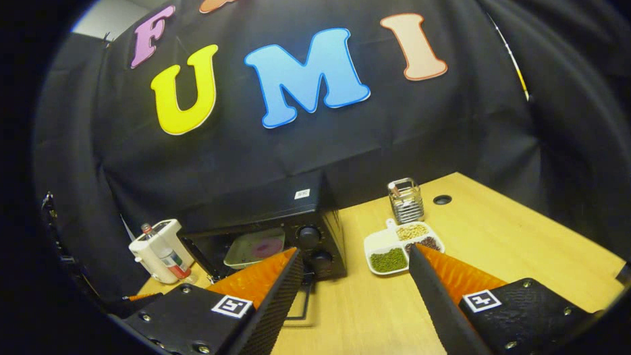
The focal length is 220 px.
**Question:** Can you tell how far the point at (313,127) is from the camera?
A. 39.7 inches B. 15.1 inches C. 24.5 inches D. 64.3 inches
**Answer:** C. 24.5 inches

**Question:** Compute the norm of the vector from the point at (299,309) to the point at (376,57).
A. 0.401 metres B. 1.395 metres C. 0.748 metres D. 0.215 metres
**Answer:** C. 0.748 metres

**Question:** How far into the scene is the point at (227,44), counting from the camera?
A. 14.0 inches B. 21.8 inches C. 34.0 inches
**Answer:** B. 21.8 inches

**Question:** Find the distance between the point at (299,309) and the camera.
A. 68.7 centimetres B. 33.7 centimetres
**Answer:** B. 33.7 centimetres

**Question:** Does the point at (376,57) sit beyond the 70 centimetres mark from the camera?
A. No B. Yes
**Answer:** A. No

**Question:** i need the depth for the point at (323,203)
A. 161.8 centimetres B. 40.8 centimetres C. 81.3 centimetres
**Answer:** B. 40.8 centimetres

